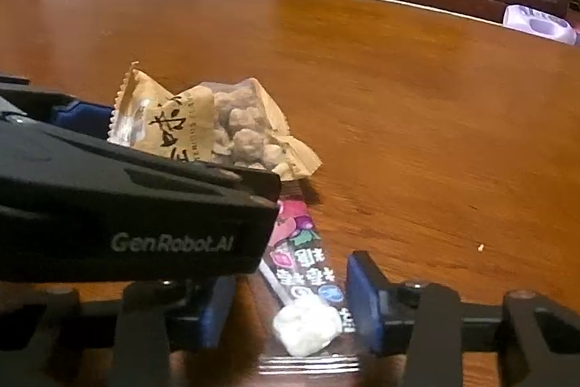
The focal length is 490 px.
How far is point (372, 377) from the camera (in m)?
0.15
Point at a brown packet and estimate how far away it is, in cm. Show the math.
Location: (199, 124)
Edge pixels: (116, 99), (290, 134)
Apparent size = √((290 − 116)² + (134 − 99)²) = 177 px
Real size ≈ 8.0 cm
Distance from the camera = focal length × real size ÷ apparent size = 490 × 8.0 ÷ 177 = 22.1 cm
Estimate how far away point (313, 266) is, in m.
0.18
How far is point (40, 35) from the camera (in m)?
0.37
